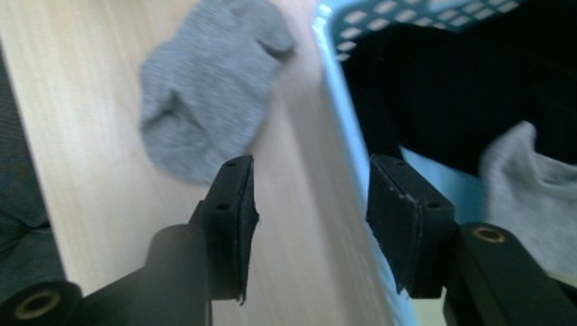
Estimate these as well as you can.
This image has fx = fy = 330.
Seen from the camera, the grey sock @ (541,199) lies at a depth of 19 cm.
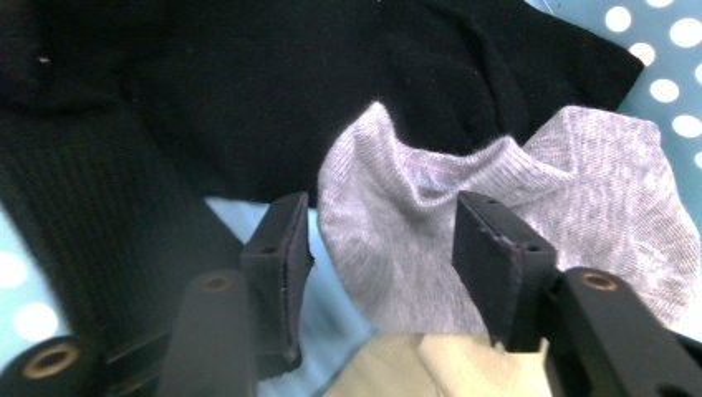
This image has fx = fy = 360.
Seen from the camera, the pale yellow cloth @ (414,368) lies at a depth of 14 cm.
